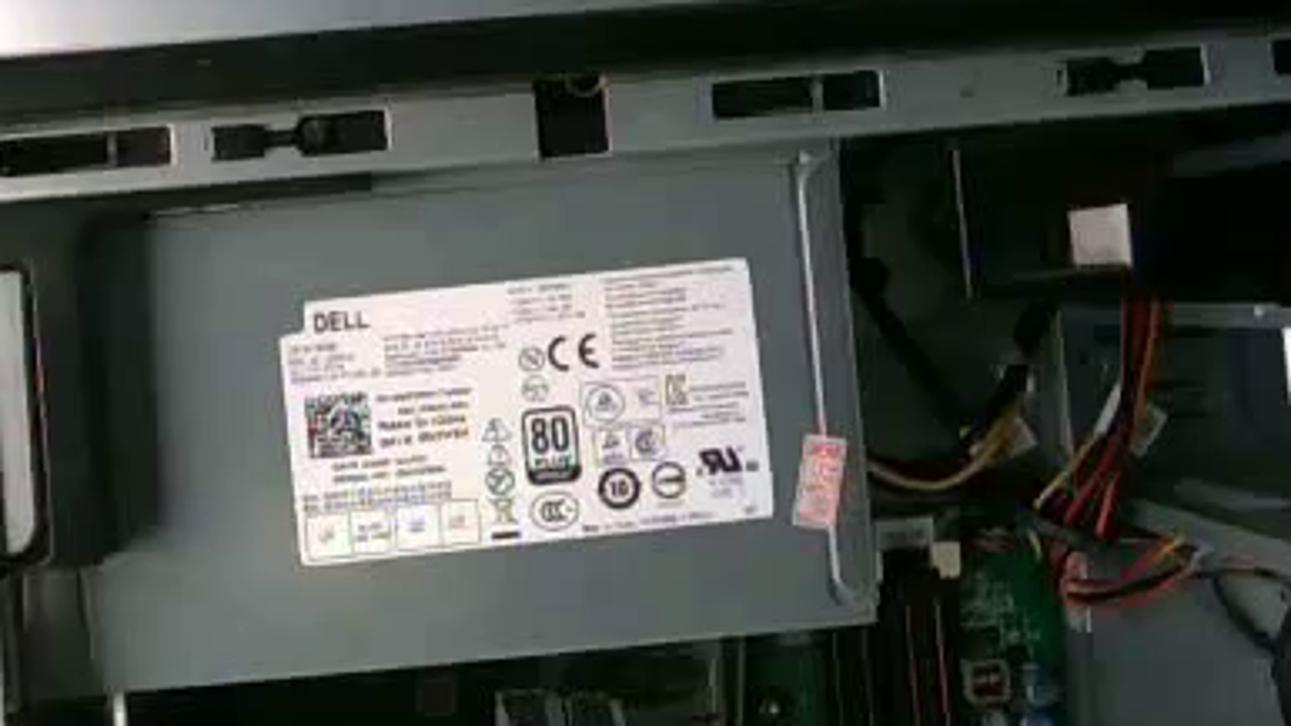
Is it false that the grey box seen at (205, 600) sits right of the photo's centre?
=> Yes
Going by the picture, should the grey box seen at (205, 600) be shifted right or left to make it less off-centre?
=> Right
